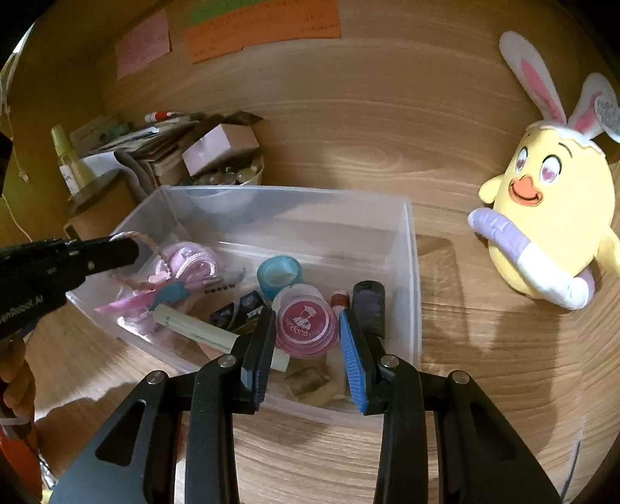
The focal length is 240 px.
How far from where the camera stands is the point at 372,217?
192mm

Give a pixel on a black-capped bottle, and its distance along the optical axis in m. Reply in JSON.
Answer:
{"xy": [368, 306], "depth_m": 0.164}

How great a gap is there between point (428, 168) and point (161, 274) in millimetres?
317

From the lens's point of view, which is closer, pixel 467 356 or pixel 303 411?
pixel 303 411

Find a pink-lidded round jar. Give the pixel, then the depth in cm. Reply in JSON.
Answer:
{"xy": [306, 326], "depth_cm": 11.5}

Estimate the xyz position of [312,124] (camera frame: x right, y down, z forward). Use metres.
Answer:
(0.009, -0.163, 0.262)

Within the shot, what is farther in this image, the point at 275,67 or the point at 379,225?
the point at 275,67

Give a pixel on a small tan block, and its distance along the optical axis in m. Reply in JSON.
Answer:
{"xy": [310, 384], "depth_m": 0.144}

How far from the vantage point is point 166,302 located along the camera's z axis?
0.165 m

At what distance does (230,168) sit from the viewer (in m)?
0.268

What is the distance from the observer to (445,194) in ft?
0.882

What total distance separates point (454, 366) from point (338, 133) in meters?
0.273

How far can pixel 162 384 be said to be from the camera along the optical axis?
60 millimetres

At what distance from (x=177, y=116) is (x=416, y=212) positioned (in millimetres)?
364

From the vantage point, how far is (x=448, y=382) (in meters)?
0.063

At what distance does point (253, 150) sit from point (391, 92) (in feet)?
0.609

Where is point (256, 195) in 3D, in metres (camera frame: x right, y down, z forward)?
(-0.044, -0.055, 0.206)

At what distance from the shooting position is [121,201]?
0.679 ft

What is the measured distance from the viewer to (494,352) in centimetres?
14.5

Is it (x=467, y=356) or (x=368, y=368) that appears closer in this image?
(x=368, y=368)
